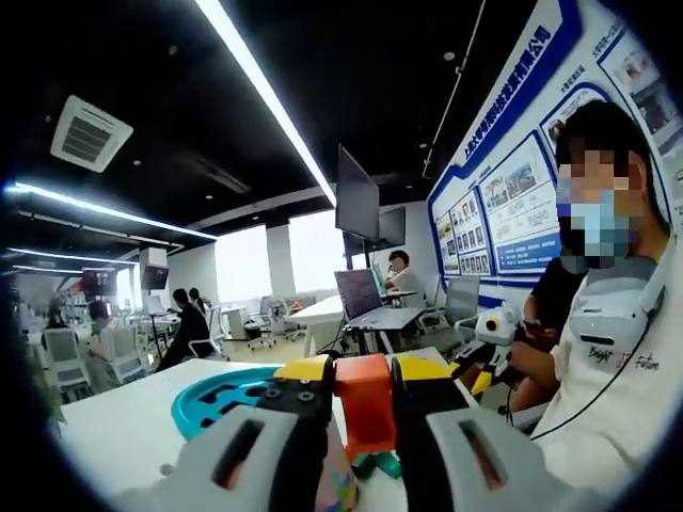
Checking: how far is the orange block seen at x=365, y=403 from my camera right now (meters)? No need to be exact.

Maybe 0.09 m.

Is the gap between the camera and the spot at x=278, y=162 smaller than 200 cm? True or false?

False

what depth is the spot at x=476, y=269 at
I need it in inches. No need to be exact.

That's 105 in.

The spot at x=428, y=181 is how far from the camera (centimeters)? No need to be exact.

Estimated at 413 cm.

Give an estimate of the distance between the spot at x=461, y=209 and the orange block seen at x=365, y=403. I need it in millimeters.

Just about 3246 mm.

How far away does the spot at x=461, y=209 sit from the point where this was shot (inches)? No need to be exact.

The camera is 113 in from the spot at x=461, y=209.

